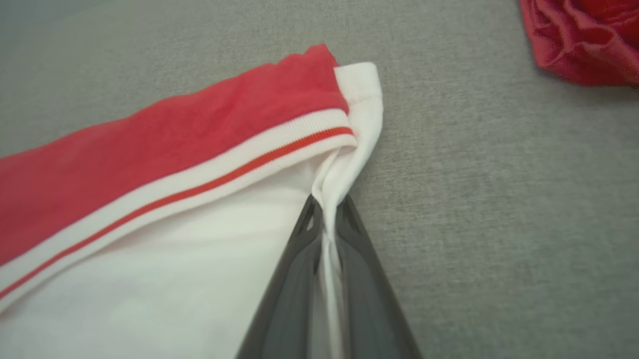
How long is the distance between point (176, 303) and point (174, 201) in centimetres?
4.0

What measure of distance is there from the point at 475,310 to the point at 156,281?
0.115 metres

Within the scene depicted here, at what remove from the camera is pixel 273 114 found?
106 mm

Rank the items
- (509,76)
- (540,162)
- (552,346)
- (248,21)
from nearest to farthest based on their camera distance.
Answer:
(552,346), (540,162), (509,76), (248,21)

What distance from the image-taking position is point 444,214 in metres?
0.090

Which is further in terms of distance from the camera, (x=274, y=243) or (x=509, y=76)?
(x=509, y=76)

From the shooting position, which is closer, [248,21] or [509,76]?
[509,76]

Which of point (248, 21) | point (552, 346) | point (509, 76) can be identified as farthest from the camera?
point (248, 21)

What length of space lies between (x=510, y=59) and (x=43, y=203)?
243 mm

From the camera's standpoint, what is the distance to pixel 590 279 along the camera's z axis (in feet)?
0.247

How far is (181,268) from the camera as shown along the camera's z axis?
96 mm

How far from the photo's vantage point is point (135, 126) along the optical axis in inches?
4.82

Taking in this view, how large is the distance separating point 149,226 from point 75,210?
0.041 metres

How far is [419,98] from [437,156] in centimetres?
3.2

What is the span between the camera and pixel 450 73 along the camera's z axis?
0.393 feet

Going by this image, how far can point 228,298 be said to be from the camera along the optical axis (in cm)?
8.8

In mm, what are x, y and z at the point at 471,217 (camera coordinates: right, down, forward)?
(55, 14, 88)

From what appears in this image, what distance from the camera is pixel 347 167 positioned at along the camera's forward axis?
0.315 ft

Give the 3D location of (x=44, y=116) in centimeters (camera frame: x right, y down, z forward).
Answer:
(-18.4, -4.1, 15.6)

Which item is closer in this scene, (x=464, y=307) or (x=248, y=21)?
(x=464, y=307)

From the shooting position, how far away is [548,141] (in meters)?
0.097

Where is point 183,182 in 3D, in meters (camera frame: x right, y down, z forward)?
(-0.059, 0.002, 0.107)

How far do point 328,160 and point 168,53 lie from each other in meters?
0.149
